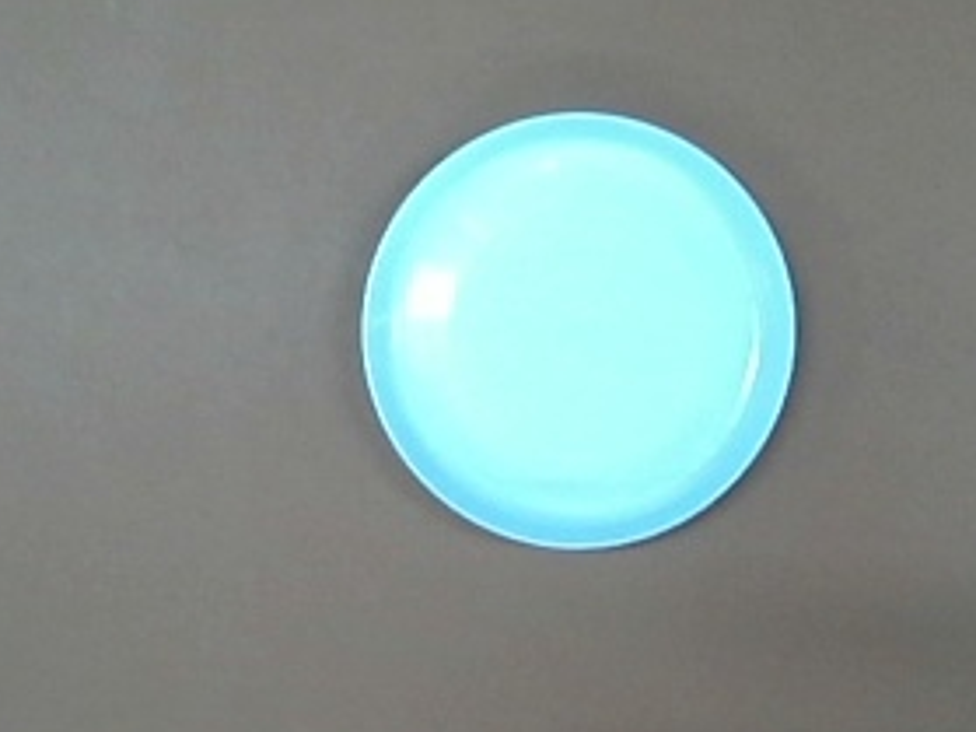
In the real world, how wide is the light blue plate seen at (578, 288)? I need it in mm.
Around 184 mm, I'd say.

